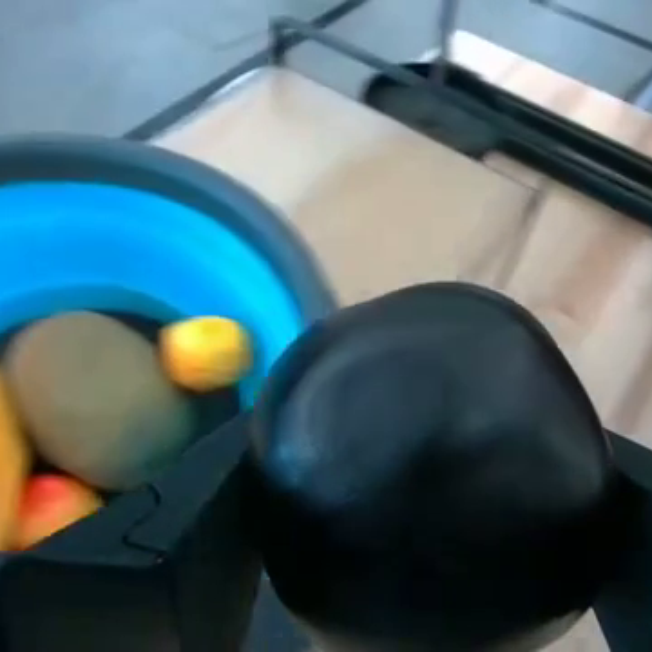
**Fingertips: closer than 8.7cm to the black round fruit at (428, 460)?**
Yes

